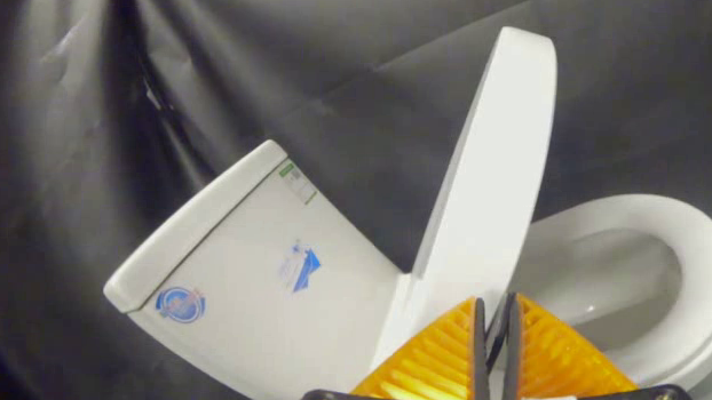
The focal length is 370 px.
The z-distance from the camera to the spot at (x=602, y=85) is 0.455 meters.
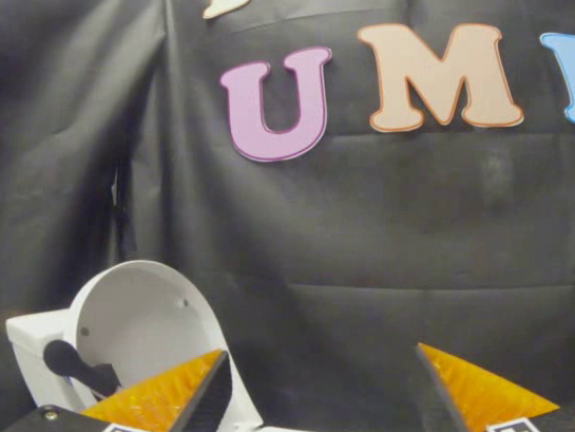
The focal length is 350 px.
The z-distance from the camera to the spot at (x=280, y=94) is 0.794 meters.
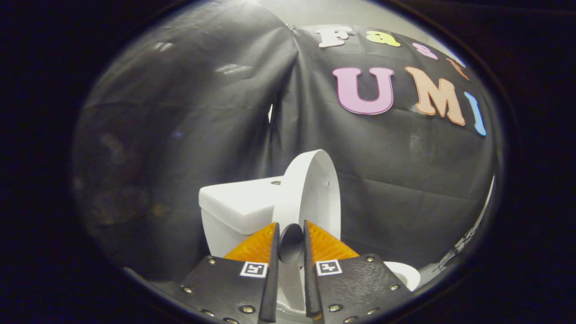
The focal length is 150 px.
The z-distance from the camera to the white toilet tank @ (x=234, y=203) is 0.154 meters.
